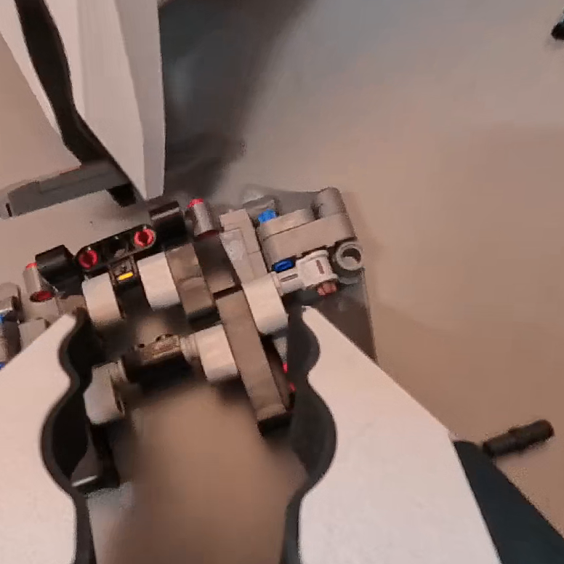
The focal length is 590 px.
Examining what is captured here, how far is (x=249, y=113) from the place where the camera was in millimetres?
190

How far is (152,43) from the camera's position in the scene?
0.132m

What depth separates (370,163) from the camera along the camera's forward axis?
18.4 cm

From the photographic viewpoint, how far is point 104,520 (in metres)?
0.145
